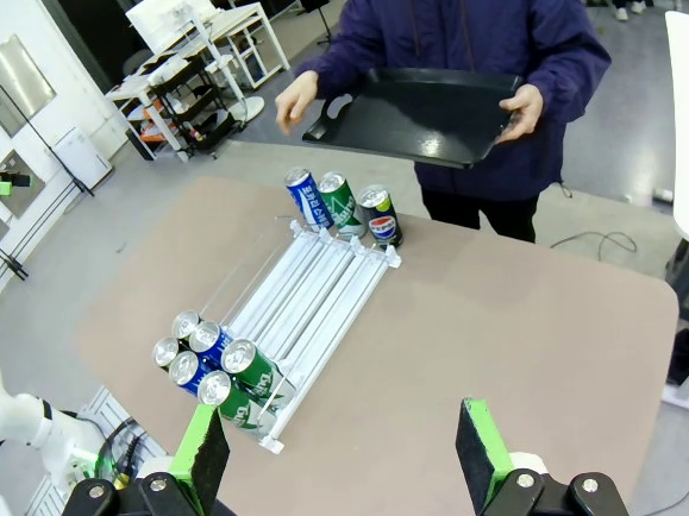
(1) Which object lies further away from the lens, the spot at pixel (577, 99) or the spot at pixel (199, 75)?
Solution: The spot at pixel (199, 75)
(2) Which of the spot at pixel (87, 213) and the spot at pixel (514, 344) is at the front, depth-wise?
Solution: The spot at pixel (514, 344)
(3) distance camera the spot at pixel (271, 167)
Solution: Approximately 263.1 cm
